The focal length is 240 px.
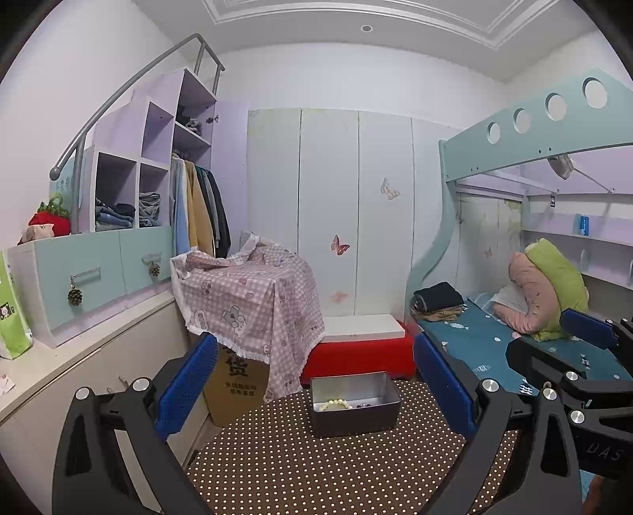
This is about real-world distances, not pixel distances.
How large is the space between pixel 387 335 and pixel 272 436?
1213 millimetres

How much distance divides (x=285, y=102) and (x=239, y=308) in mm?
1455

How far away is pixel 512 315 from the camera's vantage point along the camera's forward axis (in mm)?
1187

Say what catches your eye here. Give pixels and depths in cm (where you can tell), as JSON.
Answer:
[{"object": "pink-and-white checked cover", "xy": [253, 293], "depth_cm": 89.7}, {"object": "pale cream bead bracelet", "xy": [334, 402]}, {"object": "counter", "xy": [276, 467], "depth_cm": 27.0}, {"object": "red bench", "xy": [356, 356], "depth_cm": 139.5}]

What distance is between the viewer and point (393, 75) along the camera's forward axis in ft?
4.703

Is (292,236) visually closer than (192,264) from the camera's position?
No

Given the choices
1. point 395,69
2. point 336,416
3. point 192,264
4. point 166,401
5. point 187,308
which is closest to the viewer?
point 166,401

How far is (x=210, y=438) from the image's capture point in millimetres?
967

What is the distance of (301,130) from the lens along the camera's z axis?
1.516 metres

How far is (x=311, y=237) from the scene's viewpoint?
1.644 metres

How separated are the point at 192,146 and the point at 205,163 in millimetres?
156

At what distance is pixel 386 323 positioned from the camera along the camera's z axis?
1572 millimetres

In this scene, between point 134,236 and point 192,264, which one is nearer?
point 134,236

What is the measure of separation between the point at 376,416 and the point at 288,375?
24.50 inches

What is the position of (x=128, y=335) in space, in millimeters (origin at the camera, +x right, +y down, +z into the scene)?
(-613, 225, 596)

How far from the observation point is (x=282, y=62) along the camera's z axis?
1404 mm

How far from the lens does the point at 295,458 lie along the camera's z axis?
293mm

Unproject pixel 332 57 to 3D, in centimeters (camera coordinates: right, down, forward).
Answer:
(11.1, -162.9, 140.5)
